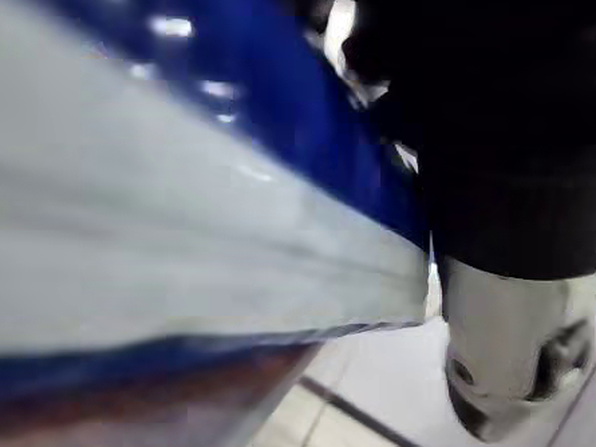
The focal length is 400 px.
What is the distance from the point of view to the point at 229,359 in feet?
0.331

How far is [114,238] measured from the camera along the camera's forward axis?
0.212 ft

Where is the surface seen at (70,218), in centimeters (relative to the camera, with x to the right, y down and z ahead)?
(-3.5, -0.1, 5.9)

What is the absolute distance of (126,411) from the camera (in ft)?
0.282

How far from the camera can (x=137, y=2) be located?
62mm

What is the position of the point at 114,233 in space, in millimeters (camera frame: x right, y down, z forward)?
(-30, 2, 64)

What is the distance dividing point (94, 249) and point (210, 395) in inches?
2.47

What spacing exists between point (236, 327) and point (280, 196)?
1.25 inches

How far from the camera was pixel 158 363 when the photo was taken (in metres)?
0.079

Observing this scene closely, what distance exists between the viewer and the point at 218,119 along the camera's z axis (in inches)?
2.99

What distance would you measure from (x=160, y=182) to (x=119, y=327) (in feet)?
0.086

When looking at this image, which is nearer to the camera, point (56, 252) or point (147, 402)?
point (56, 252)

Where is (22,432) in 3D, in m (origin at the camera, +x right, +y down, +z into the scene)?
(-0.049, 0.037, 0.068)

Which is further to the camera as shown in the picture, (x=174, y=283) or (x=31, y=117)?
(x=174, y=283)

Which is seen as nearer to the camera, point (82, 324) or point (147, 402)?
point (82, 324)

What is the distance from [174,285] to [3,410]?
0.112 feet

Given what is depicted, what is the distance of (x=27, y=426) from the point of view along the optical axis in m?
0.069

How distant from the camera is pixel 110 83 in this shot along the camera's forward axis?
0.060 m

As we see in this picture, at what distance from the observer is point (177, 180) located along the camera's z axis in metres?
0.071

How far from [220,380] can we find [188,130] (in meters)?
0.071
